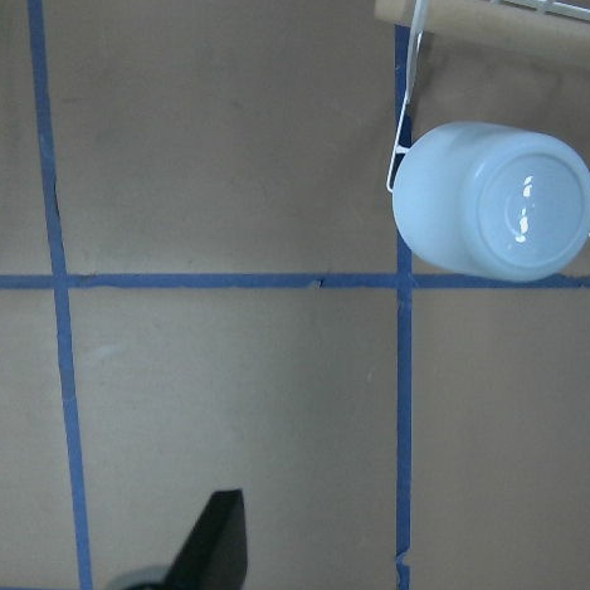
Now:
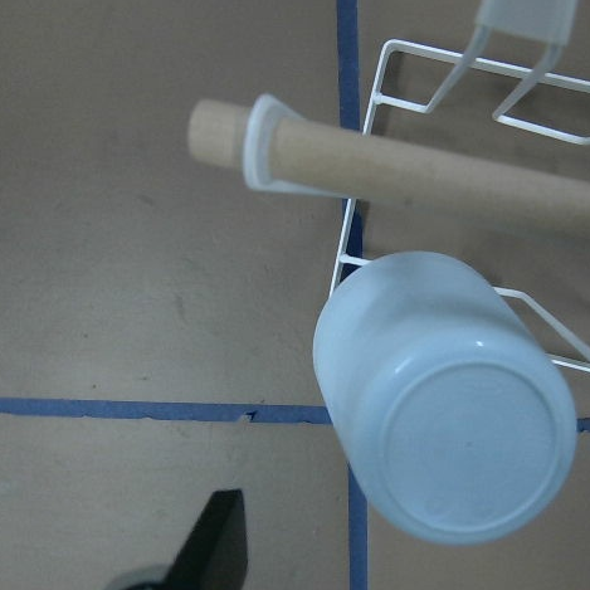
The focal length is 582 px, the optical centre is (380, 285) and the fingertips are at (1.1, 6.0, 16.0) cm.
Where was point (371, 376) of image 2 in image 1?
[467, 172]
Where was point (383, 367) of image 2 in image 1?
[474, 165]
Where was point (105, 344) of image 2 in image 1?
[199, 225]
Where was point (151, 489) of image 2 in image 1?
[236, 346]
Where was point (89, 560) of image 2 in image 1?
[182, 409]
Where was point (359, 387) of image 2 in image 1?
[459, 181]
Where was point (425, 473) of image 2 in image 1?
[506, 230]
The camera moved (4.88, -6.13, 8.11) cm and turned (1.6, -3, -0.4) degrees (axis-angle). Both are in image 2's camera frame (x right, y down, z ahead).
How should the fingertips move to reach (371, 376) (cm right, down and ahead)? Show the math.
Same point in image 1: (467, 172)
Lens distortion: small
With the camera's turn undone = (467, 172) rotated by (-1.6, 3, 0.4) degrees = (499, 189)
Shift in y = 189 − 376 = -187 px
Pixels from centre = 189 − 285 = -96 px
Depth = (focal length × move down − pixels from centre × move ahead) ÷ shift = (582 × (-6.13) − (-96) × 8.11) ÷ (-187) = (-3567.66 − (-778.56)) ÷ (-187) = -2789.1 ÷ (-187) = 14.9 cm
Right of the camera = (x − centre x) × depth ÷ focal length = (371 − 380) × 14.9 ÷ 582 = -0.2 cm
Down from the camera = (y − centre y) × depth ÷ focal length = (376 − 285) × 14.9 ÷ 582 = 2.3 cm
Offset = (right, down, depth) − fingertips = (-0.2, 2.3, 14.9) − (1.1, 6.0, 16.0) = (-1.3, -3.7, -1.1) cm
Between the fingers? no
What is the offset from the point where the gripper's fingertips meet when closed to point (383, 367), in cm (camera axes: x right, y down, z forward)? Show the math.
Same point in image 1: (474, 165)
Lens distortion: small
With the camera's turn undone = (474, 165) rotated by (-1.6, 3, 0.4) degrees = (506, 182)
Shift in y = 182 − 367 = -185 px
Pixels from centre = 182 − 285 = -103 px
Depth = (focal length × move down − pixels from centre × move ahead) ÷ shift = (582 × (-6.13) − (-103) × 8.11) ÷ (-185) = (-3567.66 − (-835.33)) ÷ (-185) = -2732.33 ÷ (-185) = 14.8 cm
Right of the camera = (x − centre x) × depth ÷ focal length = (383 − 380) × 14.8 ÷ 582 = 0.1 cm
Down from the camera = (y − centre y) × depth ÷ focal length = (367 − 285) × 14.8 ÷ 582 = 2.1 cm
Offset = (right, down, depth) − fingertips = (0.1, 2.1, 14.8) − (1.1, 6.0, 16.0) = (-1.0, -3.9, -1.2) cm
Between the fingers? no
